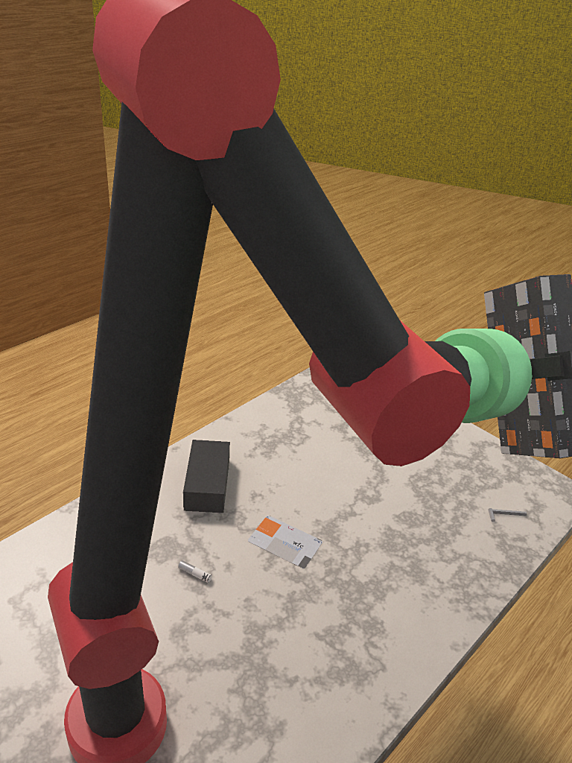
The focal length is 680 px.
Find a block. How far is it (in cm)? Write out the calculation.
Position in the image: (206, 476)
Edges: (186, 474), (226, 478)
Size in the image = √((226 − 186)² + (478 − 474)²) = 40 px
Actual size ≈ 5.5 cm
Distance from the camera = focal length × actual size ÷ size in the image = 680 × 5.5 ÷ 40 = 93.5 cm
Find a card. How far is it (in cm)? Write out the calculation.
Position in the image: (285, 542)
Edges: (258, 527), (313, 555)
Size in the image = √((313 − 258)² + (555 − 527)²) = 62 px
Actual size ≈ 8.4 cm
Distance from the camera = focal length × actual size ÷ size in the image = 680 × 8.4 ÷ 62 = 92.1 cm
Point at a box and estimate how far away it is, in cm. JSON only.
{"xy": [540, 334], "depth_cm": 63.7}
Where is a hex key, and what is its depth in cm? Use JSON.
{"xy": [504, 512], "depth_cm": 97.2}
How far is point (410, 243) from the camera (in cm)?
342.7
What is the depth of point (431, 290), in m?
3.04
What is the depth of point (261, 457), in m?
1.03
